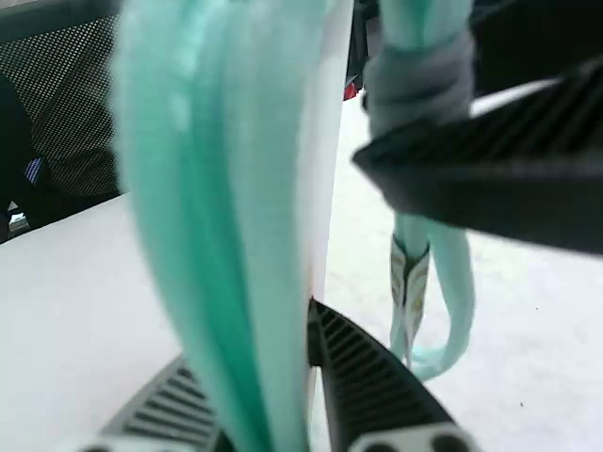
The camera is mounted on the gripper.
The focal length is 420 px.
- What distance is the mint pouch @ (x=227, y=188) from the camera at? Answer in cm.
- 7.7 cm
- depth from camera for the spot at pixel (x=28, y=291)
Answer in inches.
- 14.7 in
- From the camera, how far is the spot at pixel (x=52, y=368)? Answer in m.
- 0.300 m
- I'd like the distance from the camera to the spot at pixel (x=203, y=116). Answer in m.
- 0.074 m
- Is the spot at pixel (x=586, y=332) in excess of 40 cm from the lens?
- nope
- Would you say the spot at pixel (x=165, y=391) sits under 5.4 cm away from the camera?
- nope
